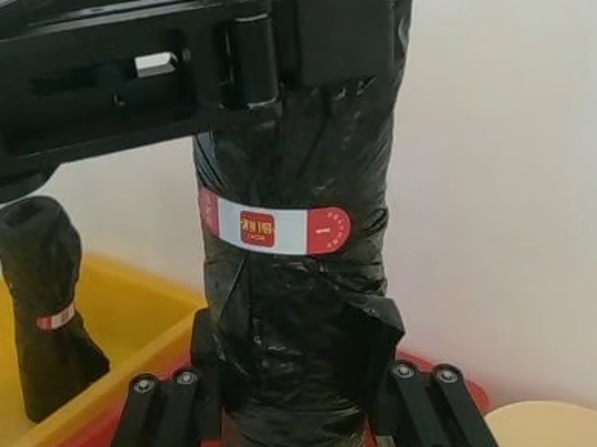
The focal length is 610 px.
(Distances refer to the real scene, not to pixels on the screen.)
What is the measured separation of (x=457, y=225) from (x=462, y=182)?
0.03 metres

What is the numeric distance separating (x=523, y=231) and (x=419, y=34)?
0.407 ft

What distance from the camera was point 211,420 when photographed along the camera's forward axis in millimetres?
146

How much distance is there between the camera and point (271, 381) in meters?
0.15

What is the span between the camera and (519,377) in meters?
0.38

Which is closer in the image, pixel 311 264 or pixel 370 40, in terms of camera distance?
pixel 370 40

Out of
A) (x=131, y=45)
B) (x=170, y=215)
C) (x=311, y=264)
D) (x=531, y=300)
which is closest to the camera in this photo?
(x=131, y=45)

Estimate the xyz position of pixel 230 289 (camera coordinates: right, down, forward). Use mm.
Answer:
(-16, 15, 142)

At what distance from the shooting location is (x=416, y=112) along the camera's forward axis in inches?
13.68

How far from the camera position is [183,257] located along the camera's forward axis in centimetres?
47.2

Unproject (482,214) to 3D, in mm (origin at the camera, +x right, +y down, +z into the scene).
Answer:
(105, -6, 352)

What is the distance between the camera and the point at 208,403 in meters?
0.15

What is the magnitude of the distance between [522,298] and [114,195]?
0.31 metres

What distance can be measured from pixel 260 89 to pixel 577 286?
301 millimetres

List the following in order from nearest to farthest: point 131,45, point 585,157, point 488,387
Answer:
point 131,45
point 585,157
point 488,387

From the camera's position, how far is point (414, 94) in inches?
13.53

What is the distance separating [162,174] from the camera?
0.45m

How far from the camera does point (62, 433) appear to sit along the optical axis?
0.33m

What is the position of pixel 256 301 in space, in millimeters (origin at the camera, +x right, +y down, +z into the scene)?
(-10, 18, 141)

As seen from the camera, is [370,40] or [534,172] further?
[534,172]

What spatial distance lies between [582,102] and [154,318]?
33.3cm

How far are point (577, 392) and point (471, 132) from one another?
0.17 metres

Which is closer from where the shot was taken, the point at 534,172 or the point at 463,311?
the point at 534,172
